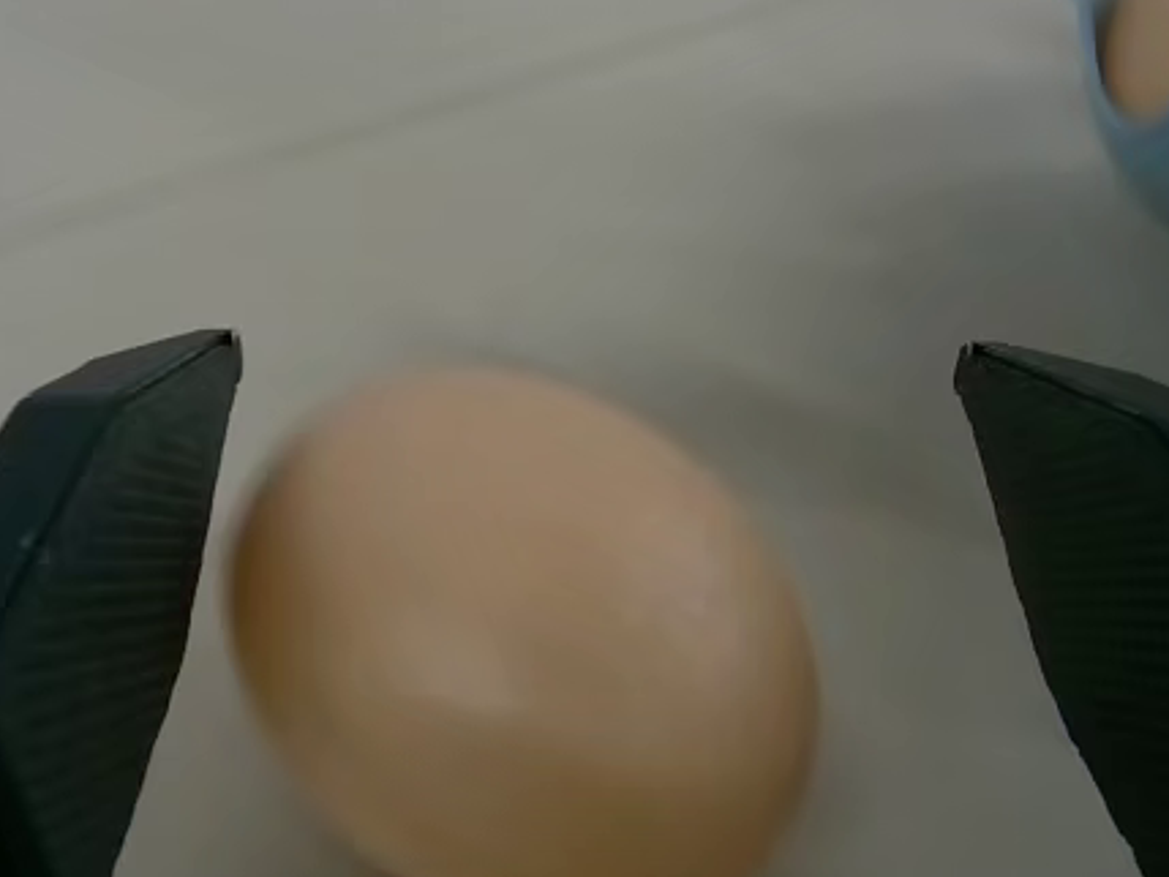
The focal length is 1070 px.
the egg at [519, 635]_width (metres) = 0.05
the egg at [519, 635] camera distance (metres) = 0.08
